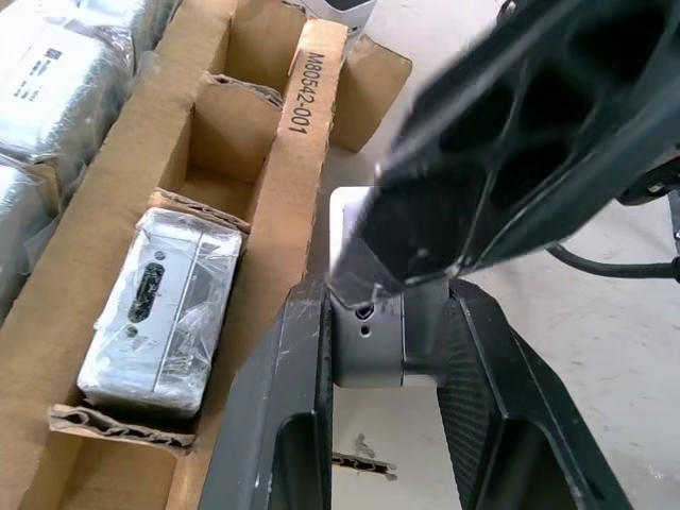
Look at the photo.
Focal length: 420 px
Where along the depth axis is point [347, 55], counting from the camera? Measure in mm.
167 mm

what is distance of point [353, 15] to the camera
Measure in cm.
21.7 cm

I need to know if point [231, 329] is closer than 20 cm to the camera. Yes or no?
yes

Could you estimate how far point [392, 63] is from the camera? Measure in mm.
163 mm

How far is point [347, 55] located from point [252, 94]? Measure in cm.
5.9 cm

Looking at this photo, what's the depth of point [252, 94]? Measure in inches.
5.0 in

